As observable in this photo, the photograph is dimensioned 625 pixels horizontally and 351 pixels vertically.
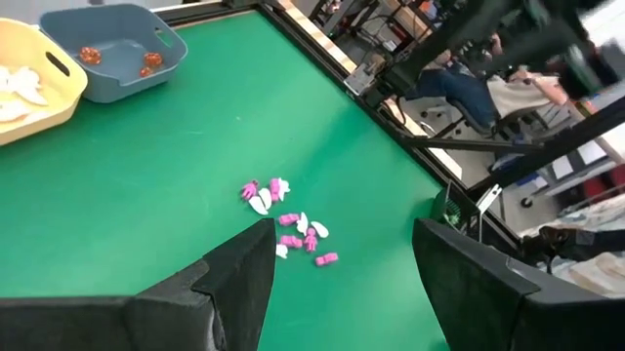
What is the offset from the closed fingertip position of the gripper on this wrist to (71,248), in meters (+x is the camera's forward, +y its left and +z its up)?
(0.184, 0.240, -0.047)

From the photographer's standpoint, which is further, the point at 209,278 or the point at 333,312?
the point at 333,312

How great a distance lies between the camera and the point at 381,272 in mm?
534

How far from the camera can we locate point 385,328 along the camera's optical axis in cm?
47.5

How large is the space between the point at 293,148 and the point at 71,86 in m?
0.328

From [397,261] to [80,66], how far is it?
0.537m

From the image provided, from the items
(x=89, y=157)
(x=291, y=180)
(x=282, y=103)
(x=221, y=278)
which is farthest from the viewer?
(x=282, y=103)

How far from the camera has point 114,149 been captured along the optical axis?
0.372m

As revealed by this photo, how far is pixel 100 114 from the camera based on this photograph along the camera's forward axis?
15.10 inches

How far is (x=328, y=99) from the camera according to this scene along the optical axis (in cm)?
74.9

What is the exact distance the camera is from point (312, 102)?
27.32 inches

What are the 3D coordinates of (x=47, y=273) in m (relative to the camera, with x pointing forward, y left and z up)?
(0.273, 0.235, -0.084)

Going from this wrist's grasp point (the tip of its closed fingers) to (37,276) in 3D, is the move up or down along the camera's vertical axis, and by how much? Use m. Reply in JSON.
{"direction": "down", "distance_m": 0.066}

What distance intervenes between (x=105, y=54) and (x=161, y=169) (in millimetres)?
181

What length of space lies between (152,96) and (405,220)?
0.515 meters

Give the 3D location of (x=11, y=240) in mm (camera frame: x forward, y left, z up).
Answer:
(271, 263, -54)

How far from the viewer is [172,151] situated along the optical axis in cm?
41.8

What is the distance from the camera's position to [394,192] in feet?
2.285

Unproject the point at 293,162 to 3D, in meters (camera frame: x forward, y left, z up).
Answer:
(0.552, 0.039, 0.026)

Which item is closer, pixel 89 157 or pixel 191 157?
pixel 89 157

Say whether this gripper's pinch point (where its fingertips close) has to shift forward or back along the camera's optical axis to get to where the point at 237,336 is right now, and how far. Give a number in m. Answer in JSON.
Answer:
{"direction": "back", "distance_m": 0.040}

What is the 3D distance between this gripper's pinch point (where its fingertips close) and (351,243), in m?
0.431

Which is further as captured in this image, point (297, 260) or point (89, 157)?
point (297, 260)

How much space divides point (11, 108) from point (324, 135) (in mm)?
471

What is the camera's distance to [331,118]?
2.319ft

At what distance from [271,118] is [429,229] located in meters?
0.515

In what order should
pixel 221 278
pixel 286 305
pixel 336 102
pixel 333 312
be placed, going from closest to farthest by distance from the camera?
pixel 221 278, pixel 286 305, pixel 333 312, pixel 336 102
